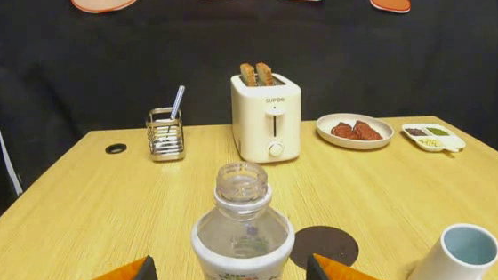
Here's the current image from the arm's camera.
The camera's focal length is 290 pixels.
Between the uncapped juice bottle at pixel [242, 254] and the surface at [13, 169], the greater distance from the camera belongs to the surface at [13, 169].
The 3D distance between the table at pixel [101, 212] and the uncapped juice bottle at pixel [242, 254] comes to 37.6 centimetres.
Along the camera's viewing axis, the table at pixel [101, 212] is 43.1 centimetres out.
